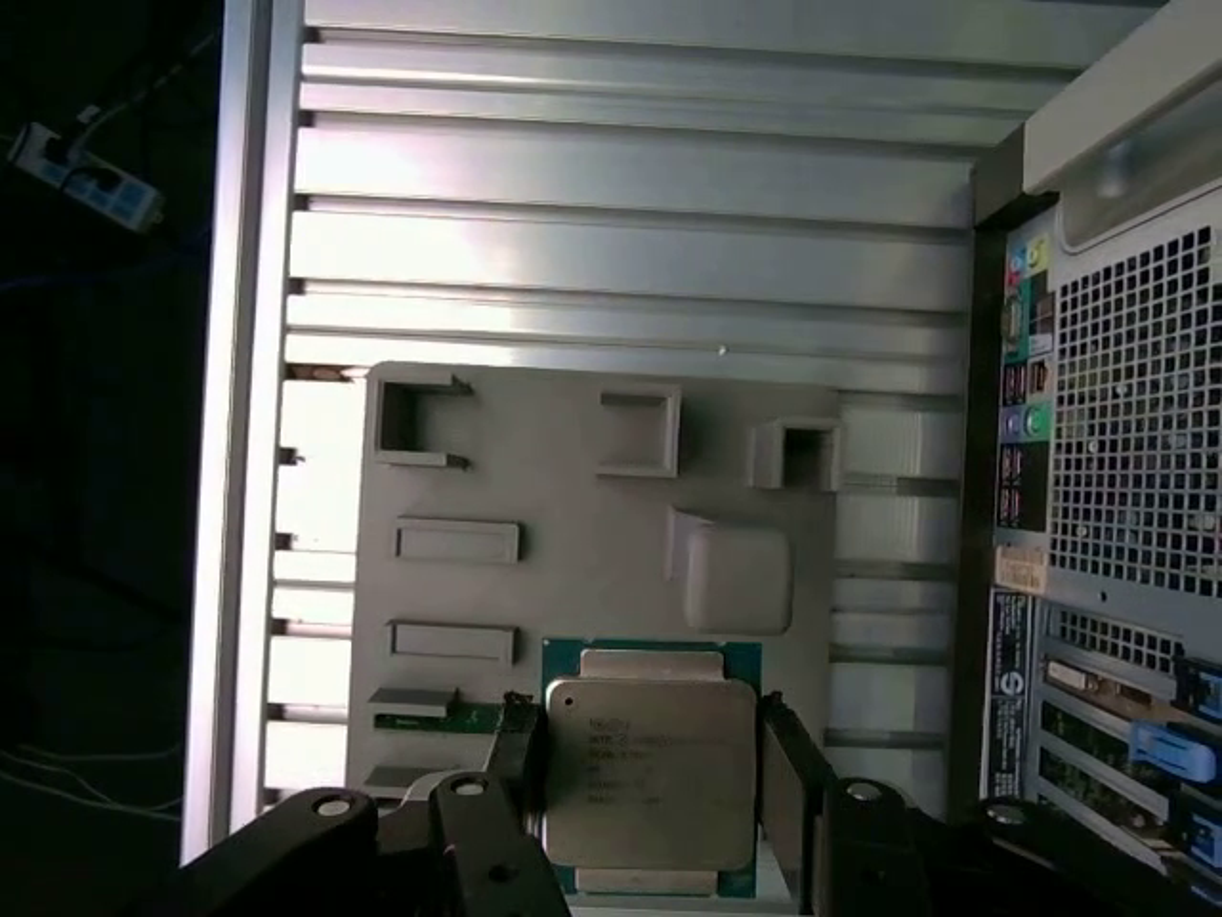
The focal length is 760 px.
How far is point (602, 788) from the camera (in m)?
0.149
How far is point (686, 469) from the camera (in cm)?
34.7
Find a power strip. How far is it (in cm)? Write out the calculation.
Pixel: (128, 201)
Edge pixels: (75, 200), (99, 158)
Span in the image = √((99 - 75)² + (200 - 158)²) = 48 px
Physical span ≈ 7.6 cm
Distance from the camera = focal length × physical span / span in the image = 760 × 7.6 / 48 = 120.3 cm
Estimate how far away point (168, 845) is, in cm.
119.4
